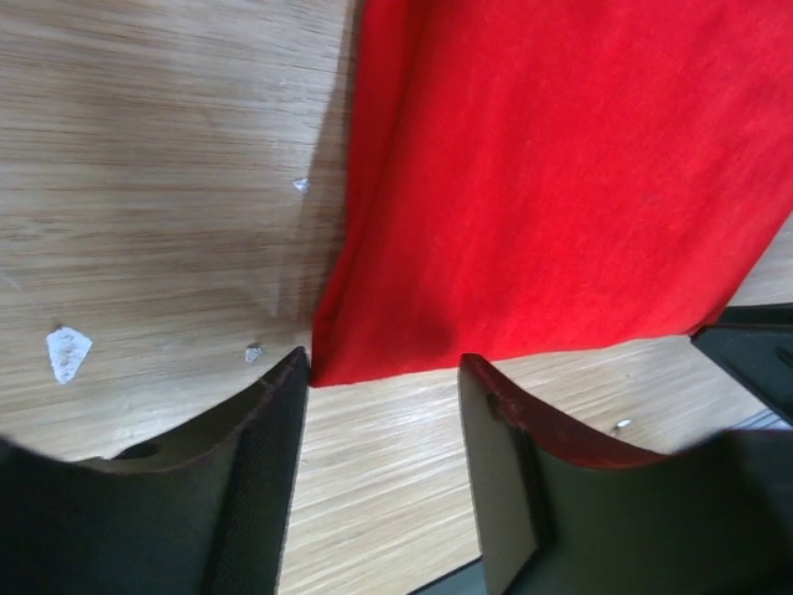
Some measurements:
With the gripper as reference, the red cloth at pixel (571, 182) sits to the right.
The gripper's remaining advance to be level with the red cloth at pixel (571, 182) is 0.050 metres.
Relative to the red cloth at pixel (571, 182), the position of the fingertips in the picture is lower.
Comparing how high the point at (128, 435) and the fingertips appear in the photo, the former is lower.
